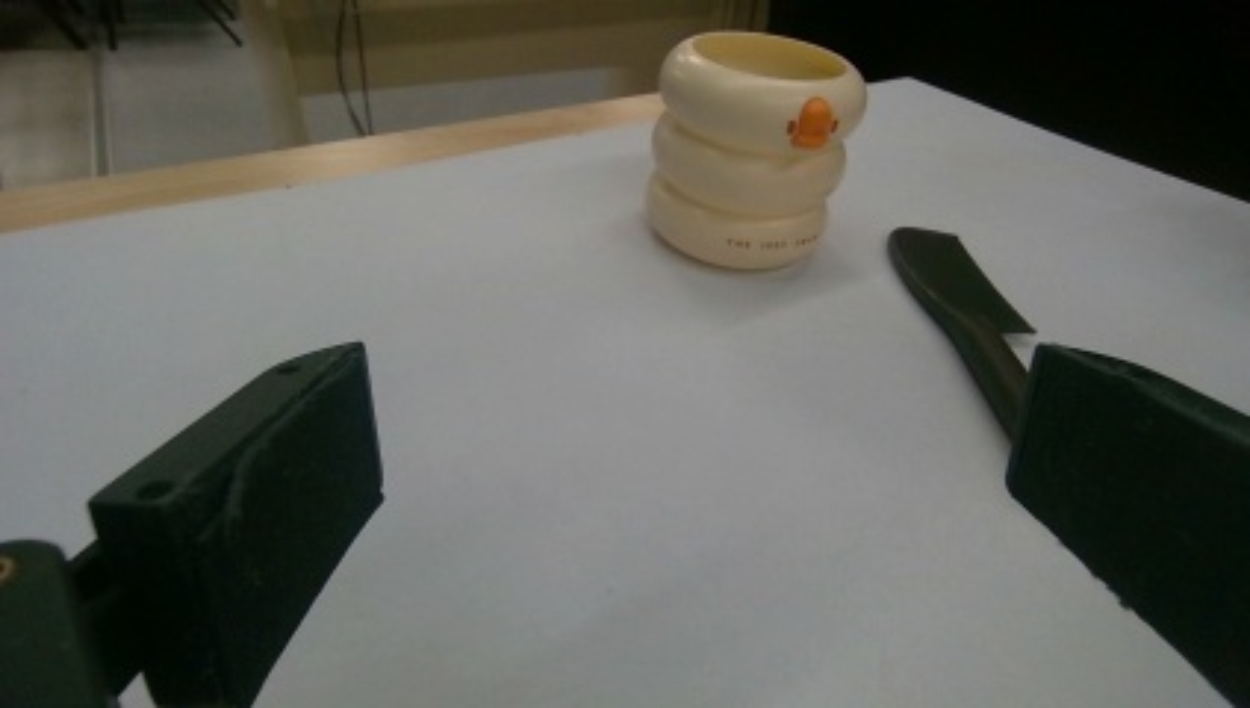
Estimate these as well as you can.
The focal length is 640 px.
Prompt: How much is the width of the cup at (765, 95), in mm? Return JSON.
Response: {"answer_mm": 98}

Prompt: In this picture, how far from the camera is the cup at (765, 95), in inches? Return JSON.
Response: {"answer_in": 11.1}

